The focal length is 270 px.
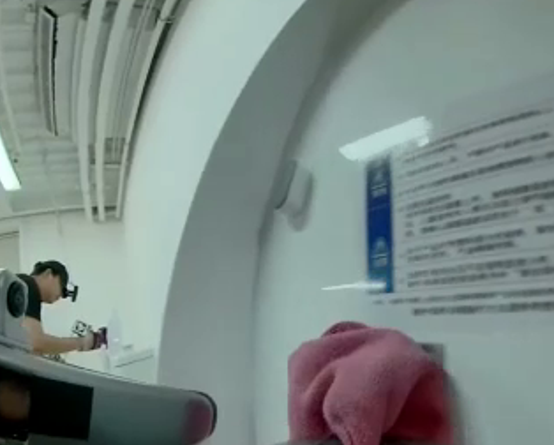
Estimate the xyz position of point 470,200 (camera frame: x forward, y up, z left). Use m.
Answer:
(0.101, 0.015, -0.083)

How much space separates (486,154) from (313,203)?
113 mm

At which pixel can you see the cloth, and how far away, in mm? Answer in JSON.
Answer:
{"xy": [362, 407], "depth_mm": 78}

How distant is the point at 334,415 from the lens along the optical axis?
0.082 meters

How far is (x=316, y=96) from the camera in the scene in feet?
0.720

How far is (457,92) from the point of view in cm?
12.1

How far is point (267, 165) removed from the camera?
0.233m

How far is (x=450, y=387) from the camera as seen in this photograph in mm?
82

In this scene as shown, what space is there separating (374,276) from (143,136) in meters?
2.166

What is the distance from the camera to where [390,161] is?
14.4 cm

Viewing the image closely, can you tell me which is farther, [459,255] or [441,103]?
[441,103]

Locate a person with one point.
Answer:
(37, 295)

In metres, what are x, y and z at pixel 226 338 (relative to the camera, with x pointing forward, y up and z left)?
(0.213, -0.092, 0.046)

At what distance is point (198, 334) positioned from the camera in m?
0.208

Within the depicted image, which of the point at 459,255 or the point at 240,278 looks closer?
the point at 459,255

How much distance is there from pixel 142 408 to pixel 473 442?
0.461 feet

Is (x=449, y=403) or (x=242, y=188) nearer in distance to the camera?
(x=449, y=403)

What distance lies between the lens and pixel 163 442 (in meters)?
0.088

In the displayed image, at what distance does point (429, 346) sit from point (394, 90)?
15.2cm
